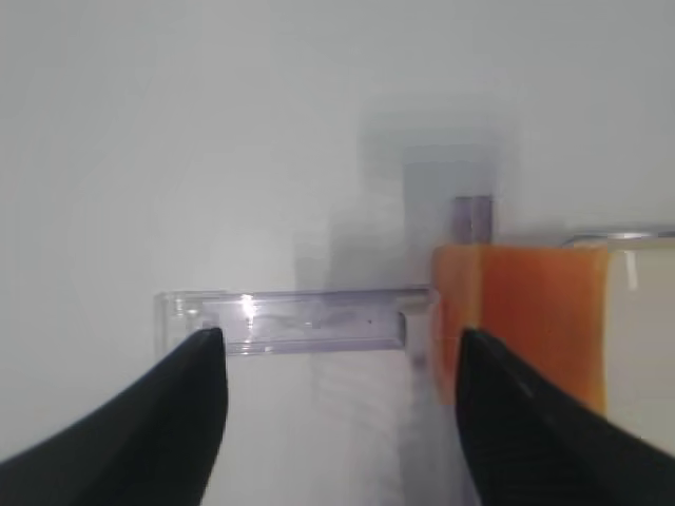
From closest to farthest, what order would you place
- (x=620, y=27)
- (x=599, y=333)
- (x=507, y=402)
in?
1. (x=507, y=402)
2. (x=599, y=333)
3. (x=620, y=27)

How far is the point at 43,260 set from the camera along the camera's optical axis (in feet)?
0.967

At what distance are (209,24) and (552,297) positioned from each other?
0.227 meters

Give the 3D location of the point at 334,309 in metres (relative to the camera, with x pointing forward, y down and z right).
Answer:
(0.294, 0.045, -0.002)

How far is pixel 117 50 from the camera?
291 millimetres

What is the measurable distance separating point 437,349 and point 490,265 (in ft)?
0.156

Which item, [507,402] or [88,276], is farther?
[88,276]

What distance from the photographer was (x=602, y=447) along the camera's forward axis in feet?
0.234

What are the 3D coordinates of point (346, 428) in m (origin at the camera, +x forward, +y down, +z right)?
(0.297, 0.113, 0.004)

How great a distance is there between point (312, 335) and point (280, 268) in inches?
1.69

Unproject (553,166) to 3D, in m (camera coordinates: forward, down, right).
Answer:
(0.288, -0.036, 0.119)

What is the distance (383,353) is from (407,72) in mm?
159

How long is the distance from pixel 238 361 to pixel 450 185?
6.15 inches

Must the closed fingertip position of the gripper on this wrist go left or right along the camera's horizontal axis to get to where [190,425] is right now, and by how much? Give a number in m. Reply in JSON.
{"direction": "left", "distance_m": 0.028}

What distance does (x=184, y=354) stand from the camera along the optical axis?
0.332ft

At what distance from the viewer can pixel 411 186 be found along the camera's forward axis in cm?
29.0

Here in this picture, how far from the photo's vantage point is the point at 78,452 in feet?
0.229

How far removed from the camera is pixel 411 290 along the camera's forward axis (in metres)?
0.291

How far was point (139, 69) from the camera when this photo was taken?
29.1 centimetres

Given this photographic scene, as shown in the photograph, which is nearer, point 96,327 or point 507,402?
point 507,402

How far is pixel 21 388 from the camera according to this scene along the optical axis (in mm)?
297

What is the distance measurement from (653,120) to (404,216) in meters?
0.145

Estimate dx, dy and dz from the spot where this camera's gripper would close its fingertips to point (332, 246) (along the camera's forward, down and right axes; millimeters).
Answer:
(171, -19, -5)

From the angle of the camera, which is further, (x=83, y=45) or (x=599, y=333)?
(x=83, y=45)

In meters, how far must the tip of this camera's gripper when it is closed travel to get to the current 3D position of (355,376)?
0.183

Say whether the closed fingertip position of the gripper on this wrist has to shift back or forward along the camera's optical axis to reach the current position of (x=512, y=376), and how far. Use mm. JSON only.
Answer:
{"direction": "back", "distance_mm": 28}

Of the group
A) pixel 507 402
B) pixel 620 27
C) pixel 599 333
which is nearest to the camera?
pixel 507 402
